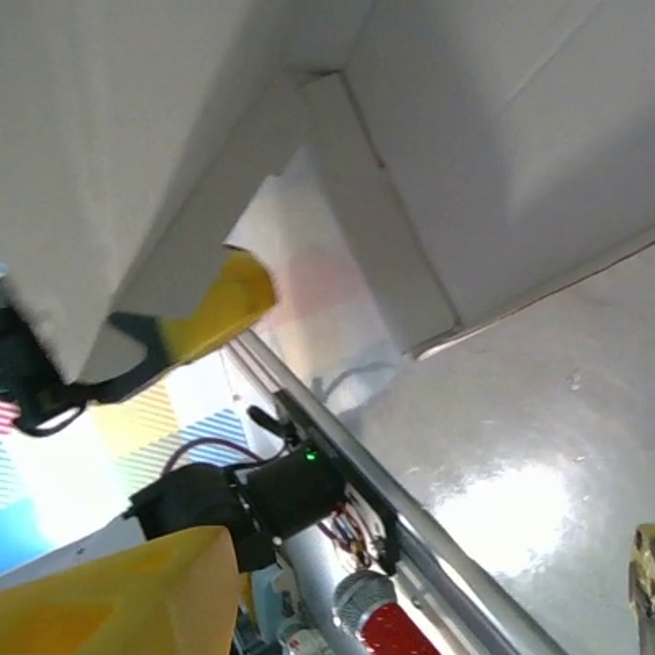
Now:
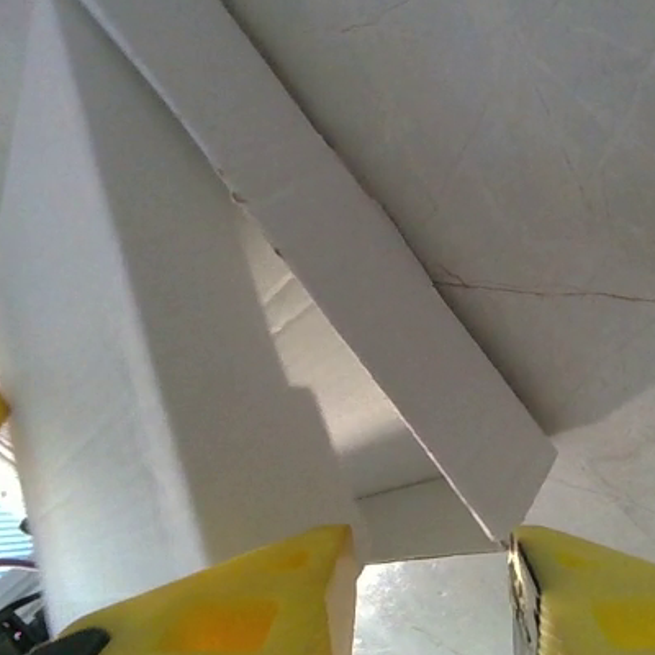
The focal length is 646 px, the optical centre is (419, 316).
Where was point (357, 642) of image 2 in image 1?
[497, 529]
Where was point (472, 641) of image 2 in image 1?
[596, 513]
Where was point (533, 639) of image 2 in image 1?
on the gripper
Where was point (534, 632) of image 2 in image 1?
on the gripper
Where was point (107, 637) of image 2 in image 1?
on the gripper
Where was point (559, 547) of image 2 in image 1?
on the gripper
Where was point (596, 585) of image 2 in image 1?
on the gripper
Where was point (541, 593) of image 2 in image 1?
on the gripper
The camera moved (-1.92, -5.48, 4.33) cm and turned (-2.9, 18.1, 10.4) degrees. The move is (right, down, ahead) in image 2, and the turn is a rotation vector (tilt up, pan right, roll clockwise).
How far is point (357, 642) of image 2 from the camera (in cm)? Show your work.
Same point in image 1: (497, 529)
Lens distortion: small
With the camera's turn undone = (497, 529) rotated by (2.9, -18.1, -10.4) degrees = (327, 495)
Parallax in y = 495 - 642 = -147 px
Pixels from centre = 495 - 316 = 179 px
Depth = (focal length * move down - pixels from centre * move ahead) / parallax = (646 * (-5.48) - 179 * 4.33) / (-147) = (-3540.08 - 775.07) / (-147) = -4315.15 / (-147) = 29.4 cm
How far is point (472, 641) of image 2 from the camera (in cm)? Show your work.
Same point in image 1: (596, 513)
Lens distortion: small
With the camera's turn undone = (596, 513) rotated by (2.9, -18.1, -10.4) degrees = (416, 455)
Parallax in y = 455 - 641 = -186 px
Pixels from centre = 455 - 316 = 139 px
Depth = (focal length * move down - pixels from centre * move ahead) / parallax = (646 * (-5.48) - 139 * 4.33) / (-186) = (-3540.08 - 601.87) / (-186) = -4141.95 / (-186) = 22.3 cm
